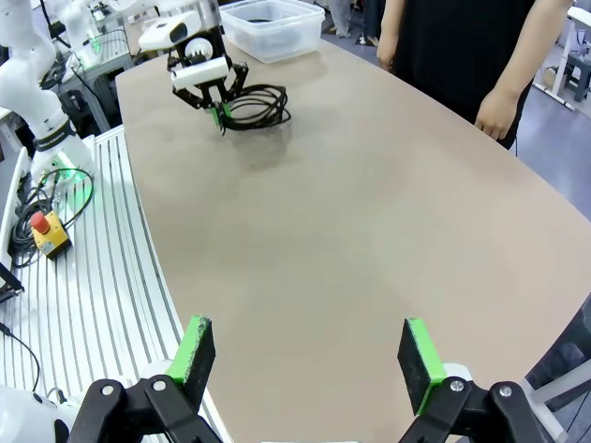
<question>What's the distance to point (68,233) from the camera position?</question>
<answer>Point (68,233) sits about 27.0 inches away.</answer>
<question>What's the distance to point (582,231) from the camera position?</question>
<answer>Point (582,231) sits about 15.5 inches away.</answer>
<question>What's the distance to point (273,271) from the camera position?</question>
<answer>Point (273,271) sits about 16.1 inches away.</answer>
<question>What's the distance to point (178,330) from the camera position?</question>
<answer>Point (178,330) sits about 20.4 inches away.</answer>
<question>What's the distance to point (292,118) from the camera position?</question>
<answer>Point (292,118) sits about 24.4 inches away.</answer>
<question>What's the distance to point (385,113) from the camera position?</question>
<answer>Point (385,113) sits about 24.0 inches away.</answer>
